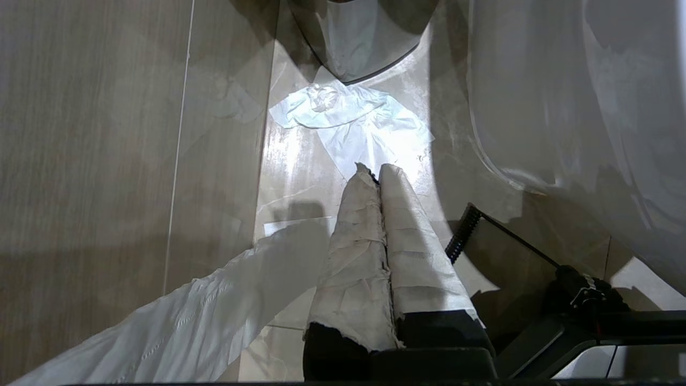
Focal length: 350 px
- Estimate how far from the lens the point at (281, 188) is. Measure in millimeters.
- Approximately 603 millimeters.
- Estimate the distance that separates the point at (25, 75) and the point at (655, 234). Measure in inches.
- About 15.3 inches.
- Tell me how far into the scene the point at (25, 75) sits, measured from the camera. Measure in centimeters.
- 17.2 centimeters.
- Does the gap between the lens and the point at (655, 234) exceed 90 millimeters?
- Yes
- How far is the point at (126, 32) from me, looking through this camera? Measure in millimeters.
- Maybe 239 millimeters.
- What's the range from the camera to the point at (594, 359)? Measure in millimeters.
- Estimated at 342 millimeters.
